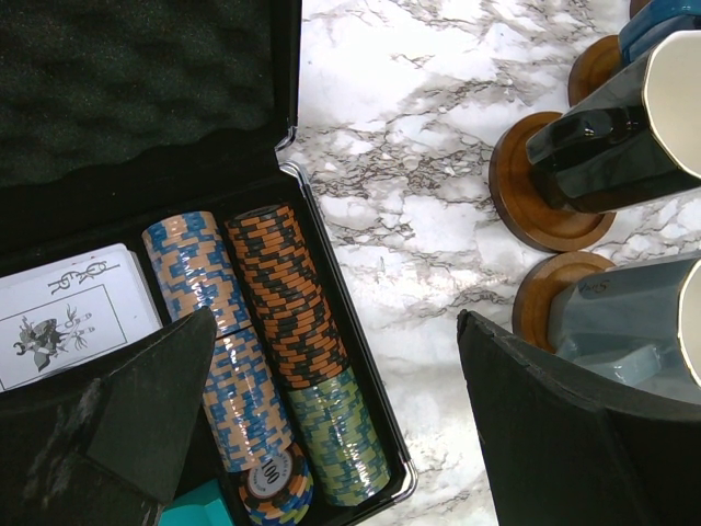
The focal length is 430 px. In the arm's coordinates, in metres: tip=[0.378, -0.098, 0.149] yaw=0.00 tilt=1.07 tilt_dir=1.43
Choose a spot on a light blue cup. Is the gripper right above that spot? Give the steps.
Light blue cup: pixel (663, 16)
Spot straight below the gripper: (302, 329)
Offset right in the image: about 0.198 m
Offset up in the image: about 0.180 m
Image right, in the arm's axes = (cos(yaw), sin(yaw)) = (cos(0.00), sin(0.00)) = (1.000, 0.000)
Image up, in the arm's axes = (-sin(yaw), cos(yaw)) = (0.000, 1.000)
Move = offset right * image right + offset up * image up = 0.198 * (1.000, 0.000) + 0.180 * (0.000, 1.000) = (0.198, 0.180) m
Target = tip + move = (0.378, -0.098) + (0.198, 0.180) = (0.576, 0.082) m
Distance to move = sqrt(0.198^2 + 0.180^2) = 0.268 m
Lined up (within 0.02 m)? 0.268 >= 0.02, so no
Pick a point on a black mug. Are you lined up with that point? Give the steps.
Black mug: pixel (624, 148)
Spot straight below the gripper: (302, 329)
Offset right in the image: about 0.164 m
Offset up in the image: about 0.096 m
Image right, in the arm's axes = (cos(yaw), sin(yaw)) = (cos(0.00), sin(0.00)) = (1.000, 0.000)
Image up, in the arm's axes = (-sin(yaw), cos(yaw)) = (0.000, 1.000)
Move = offset right * image right + offset up * image up = 0.164 * (1.000, 0.000) + 0.096 * (0.000, 1.000) = (0.164, 0.096) m
Target = tip + move = (0.378, -0.098) + (0.164, 0.096) = (0.542, -0.002) m
Distance to move = sqrt(0.164^2 + 0.096^2) = 0.190 m
Lined up (within 0.02 m)? 0.190 >= 0.02, so no
